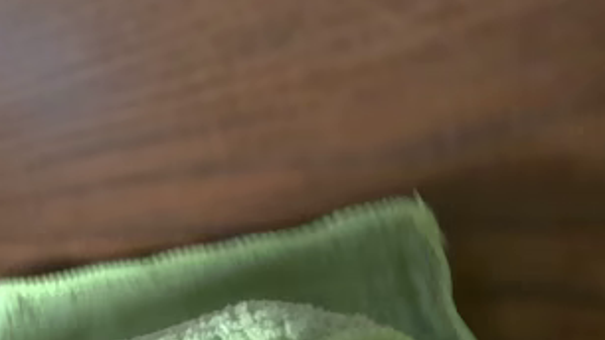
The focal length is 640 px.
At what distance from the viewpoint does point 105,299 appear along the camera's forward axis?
0.624ft

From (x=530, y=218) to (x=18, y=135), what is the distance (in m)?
0.18

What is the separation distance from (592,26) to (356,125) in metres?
0.06

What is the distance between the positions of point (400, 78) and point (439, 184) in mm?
30

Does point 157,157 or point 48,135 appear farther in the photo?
point 48,135

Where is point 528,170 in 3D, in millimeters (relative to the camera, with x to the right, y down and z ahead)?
(49, 0, 139)

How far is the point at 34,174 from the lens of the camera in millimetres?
222

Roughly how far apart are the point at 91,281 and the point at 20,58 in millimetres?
99

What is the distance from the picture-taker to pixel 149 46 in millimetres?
208

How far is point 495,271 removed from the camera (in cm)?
13.8

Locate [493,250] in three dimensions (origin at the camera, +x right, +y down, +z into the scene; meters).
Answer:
(0.041, 0.018, 0.139)

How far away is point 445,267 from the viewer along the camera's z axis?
0.469ft

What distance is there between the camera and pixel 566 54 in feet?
0.46

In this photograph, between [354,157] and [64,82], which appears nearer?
[354,157]

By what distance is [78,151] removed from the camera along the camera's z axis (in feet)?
0.70

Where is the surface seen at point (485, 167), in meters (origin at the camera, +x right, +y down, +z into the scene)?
(0.041, -0.001, 0.144)

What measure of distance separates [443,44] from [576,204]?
0.05m

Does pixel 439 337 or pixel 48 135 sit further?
pixel 48 135

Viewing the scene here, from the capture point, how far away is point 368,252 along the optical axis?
15.3 cm

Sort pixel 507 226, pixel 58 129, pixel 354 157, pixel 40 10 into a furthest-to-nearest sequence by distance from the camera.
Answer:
pixel 40 10
pixel 58 129
pixel 354 157
pixel 507 226

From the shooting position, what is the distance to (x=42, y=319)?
201mm

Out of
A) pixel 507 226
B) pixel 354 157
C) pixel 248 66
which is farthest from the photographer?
pixel 248 66

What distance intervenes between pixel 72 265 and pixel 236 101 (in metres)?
0.08
